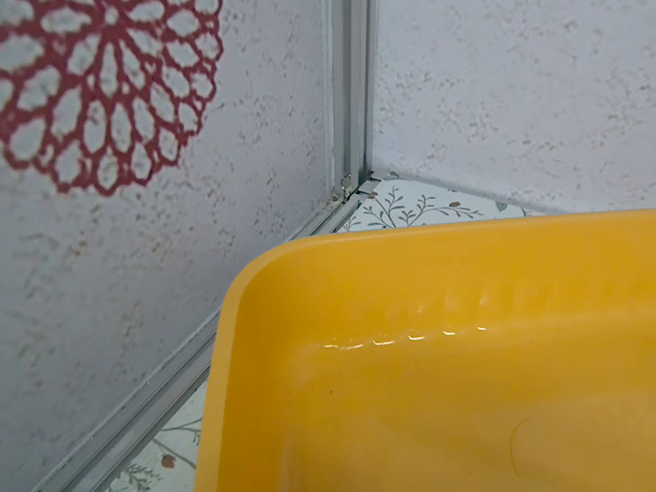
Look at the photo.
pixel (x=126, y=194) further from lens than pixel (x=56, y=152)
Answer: Yes
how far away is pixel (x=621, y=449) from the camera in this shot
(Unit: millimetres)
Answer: 218 millimeters
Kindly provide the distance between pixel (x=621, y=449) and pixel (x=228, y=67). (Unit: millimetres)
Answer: 326 millimeters
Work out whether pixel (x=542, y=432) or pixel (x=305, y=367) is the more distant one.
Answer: Pixel (x=305, y=367)
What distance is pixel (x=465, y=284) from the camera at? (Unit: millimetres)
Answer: 272 millimeters
